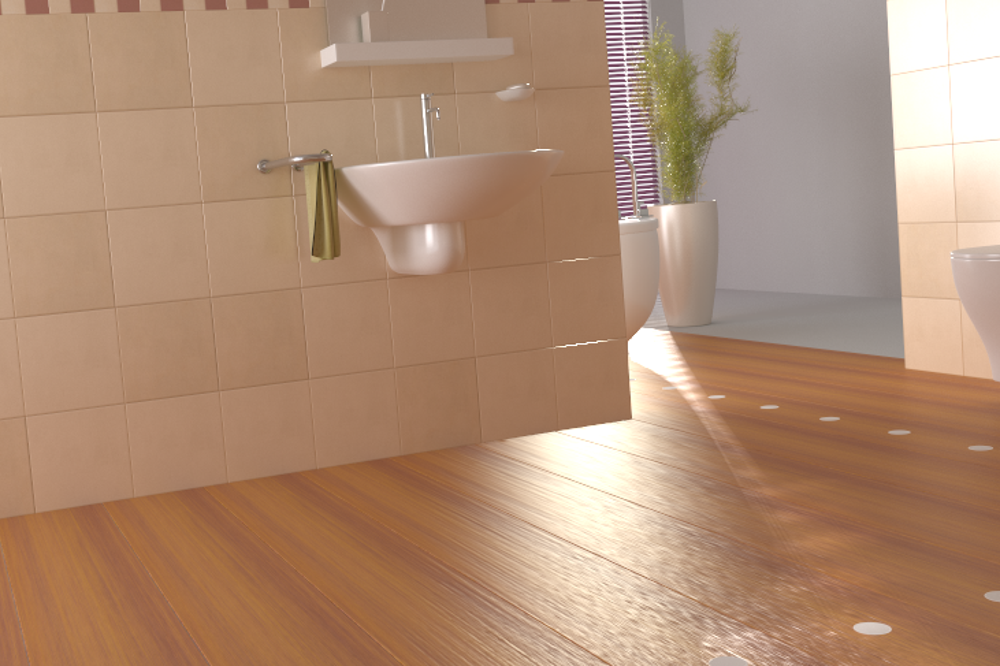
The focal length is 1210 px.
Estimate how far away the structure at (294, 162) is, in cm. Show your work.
Endpoints: (257, 168), (332, 157)
Real size ≈ 21.0 cm
Size in the image = √((332 − 257)² + (168 − 157)²) = 76 px
Distance = focal length × real size / size in the image = 1210 × 21.0 / 76 = 334.3 cm
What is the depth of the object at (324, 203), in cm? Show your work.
Endpoints: (319, 161), (327, 259)
Real size ≈ 27.1 cm
Size in the image = √((327 − 319)² + (259 − 161)²) = 98 px
Distance = focal length × real size / size in the image = 1210 × 27.1 / 98 = 334.6 cm
